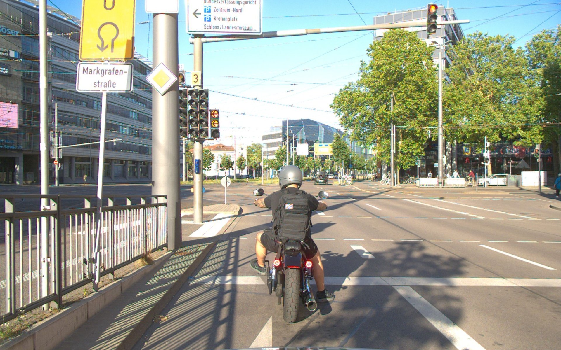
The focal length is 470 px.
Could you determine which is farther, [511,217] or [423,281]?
[511,217]

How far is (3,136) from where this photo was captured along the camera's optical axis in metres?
65.7

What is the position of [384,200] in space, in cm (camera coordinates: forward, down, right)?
(2593, 150, 548)

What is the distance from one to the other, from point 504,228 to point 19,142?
6984 cm

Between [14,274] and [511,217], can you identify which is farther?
[511,217]

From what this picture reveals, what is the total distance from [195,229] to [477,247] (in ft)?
22.7

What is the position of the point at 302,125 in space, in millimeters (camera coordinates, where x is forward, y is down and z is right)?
(43582, -4092, 1621)

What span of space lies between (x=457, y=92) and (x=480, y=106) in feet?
12.0

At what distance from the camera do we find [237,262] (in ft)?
26.6

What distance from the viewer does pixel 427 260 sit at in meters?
8.48

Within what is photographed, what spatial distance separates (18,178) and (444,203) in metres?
63.4

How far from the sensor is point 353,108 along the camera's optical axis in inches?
2519

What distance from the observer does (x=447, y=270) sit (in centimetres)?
759

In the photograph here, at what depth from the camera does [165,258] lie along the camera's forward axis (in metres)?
7.61

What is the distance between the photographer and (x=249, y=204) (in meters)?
22.2

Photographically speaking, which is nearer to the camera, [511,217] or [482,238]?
[482,238]

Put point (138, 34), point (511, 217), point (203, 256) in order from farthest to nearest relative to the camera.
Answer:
1. point (511, 217)
2. point (203, 256)
3. point (138, 34)

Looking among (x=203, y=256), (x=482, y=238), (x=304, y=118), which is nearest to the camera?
(x=203, y=256)

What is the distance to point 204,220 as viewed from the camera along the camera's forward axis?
46.1 feet

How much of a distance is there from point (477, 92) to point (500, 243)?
53.2 meters

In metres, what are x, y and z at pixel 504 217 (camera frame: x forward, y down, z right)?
(17.43, 1.59, 8.09)

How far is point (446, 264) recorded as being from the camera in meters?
8.17

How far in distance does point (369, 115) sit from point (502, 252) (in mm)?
53103
